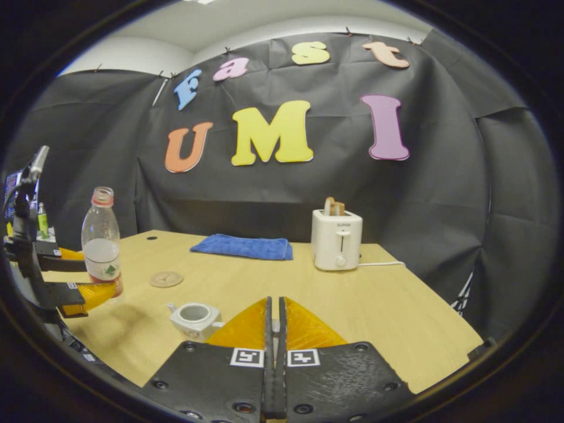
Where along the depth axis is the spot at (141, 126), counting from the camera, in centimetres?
91.0 centimetres.
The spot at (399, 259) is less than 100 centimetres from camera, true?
Yes.
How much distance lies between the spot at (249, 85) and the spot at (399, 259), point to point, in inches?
44.5 inches.
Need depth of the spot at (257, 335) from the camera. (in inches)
3.3 inches.
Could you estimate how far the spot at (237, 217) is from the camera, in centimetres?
78.5 centimetres.
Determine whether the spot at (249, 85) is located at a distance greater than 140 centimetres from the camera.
No.
